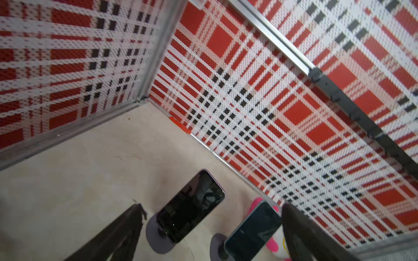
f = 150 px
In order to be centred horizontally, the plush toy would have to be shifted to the left.
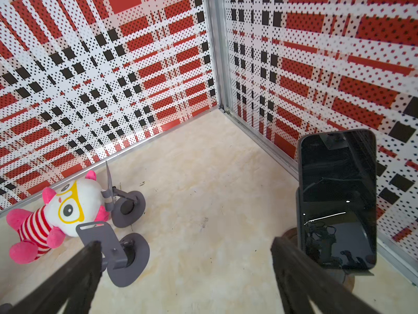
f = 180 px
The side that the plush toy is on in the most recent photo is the left.
